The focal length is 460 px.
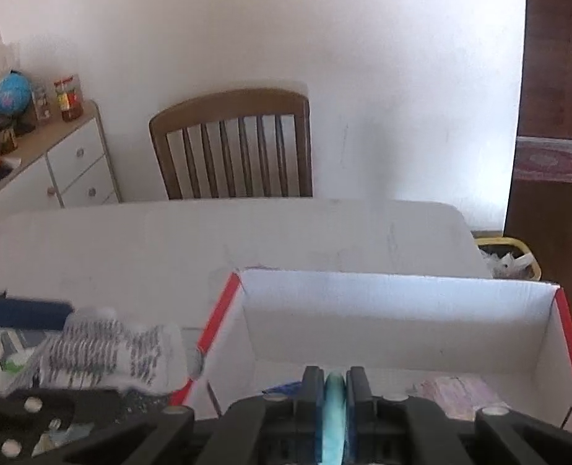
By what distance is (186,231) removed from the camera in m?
0.679

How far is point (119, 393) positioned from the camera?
0.608 ft

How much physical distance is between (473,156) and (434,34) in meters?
0.387

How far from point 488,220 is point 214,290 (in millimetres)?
1101

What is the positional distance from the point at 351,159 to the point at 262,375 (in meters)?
1.015

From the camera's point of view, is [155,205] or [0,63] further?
[0,63]

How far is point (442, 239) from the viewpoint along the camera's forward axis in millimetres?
583

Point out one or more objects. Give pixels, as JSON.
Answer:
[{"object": "thin light-blue strip", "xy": [334, 428]}]

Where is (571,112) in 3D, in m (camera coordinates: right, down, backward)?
(1.875, -0.842, -2.579)

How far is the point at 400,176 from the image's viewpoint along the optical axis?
1.349m

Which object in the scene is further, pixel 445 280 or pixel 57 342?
pixel 445 280

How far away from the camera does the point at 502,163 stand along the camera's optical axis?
4.140 ft

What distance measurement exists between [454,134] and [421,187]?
0.645 feet

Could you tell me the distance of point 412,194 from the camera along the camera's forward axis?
4.513ft

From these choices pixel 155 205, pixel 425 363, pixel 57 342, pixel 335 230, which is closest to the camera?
pixel 57 342

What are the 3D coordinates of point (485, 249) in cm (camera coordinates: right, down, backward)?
(61.9, 4.6, -134.6)

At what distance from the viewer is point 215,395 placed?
33.2 cm

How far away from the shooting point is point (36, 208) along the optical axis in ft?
3.542
